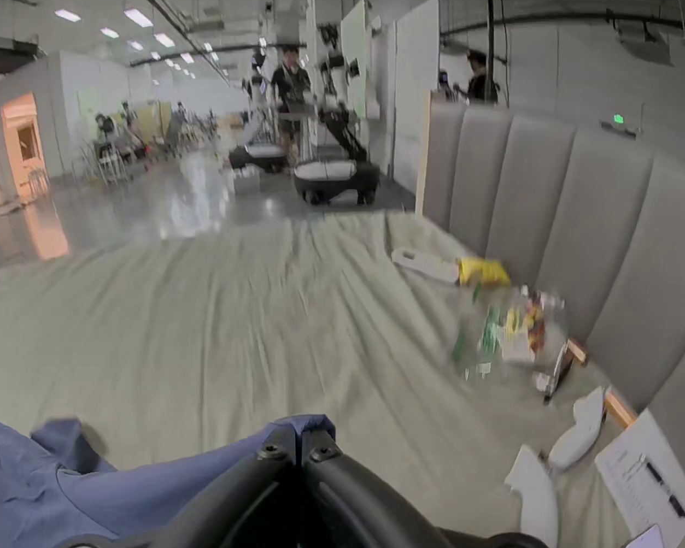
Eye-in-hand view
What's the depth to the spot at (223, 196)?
115.6 in
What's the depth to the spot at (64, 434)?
9.2 in
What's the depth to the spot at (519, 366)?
15.8 in
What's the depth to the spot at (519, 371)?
15.9 in
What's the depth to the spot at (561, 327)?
15.9 in
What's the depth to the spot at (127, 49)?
174.6 in
